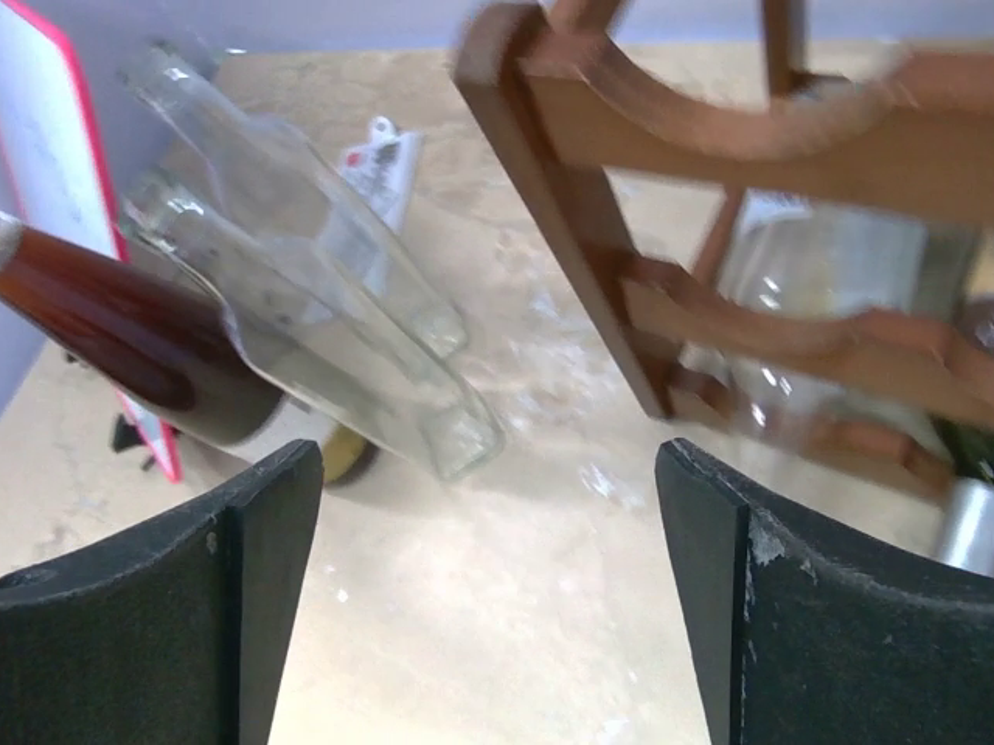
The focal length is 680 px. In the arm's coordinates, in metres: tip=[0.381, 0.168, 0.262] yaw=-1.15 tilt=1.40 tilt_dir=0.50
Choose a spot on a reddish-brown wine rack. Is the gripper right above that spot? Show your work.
Reddish-brown wine rack: pixel (969, 140)
Spot straight below the gripper: (684, 618)
Error right in the image ≈ 0.105 m
Error up in the image ≈ 0.047 m
Image right, in the arm's axes = (cos(yaw), sin(yaw)) = (cos(-1.15), sin(-1.15)) = (0.408, -0.913)
Image up, in the arm's axes = (-sin(yaw), cos(yaw)) = (0.913, 0.408)
Move = error right × image right + error up × image up = 0.105 × (0.408, -0.913) + 0.047 × (0.913, 0.408) = (0.086, -0.077) m
Goal = tip + move = (0.381, 0.168) + (0.086, -0.077) = (0.467, 0.091) m
Length of the move = √(0.086² + (-0.077)²) = 0.115 m
Lined up (within 0.02 m)? 0.115 ≥ 0.02, so no
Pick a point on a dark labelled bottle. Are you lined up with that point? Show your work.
Dark labelled bottle: pixel (128, 322)
Spot straight below the gripper: (684, 618)
Error right in the image ≈ -0.205 m
Error up in the image ≈ 0.115 m
Image right, in the arm's axes = (cos(yaw), sin(yaw)) = (cos(-1.15), sin(-1.15)) = (0.408, -0.913)
Image up, in the arm's axes = (-sin(yaw), cos(yaw)) = (0.913, 0.408)
Move = error right × image right + error up × image up = -0.205 × (0.408, -0.913) + 0.115 × (0.913, 0.408) = (0.021, 0.234) m
Goal = tip + move = (0.381, 0.168) + (0.021, 0.234) = (0.402, 0.402) m
Length of the move = √(0.021² + 0.234²) = 0.235 m
Lined up (within 0.02 m)? 0.235 ≥ 0.02, so no
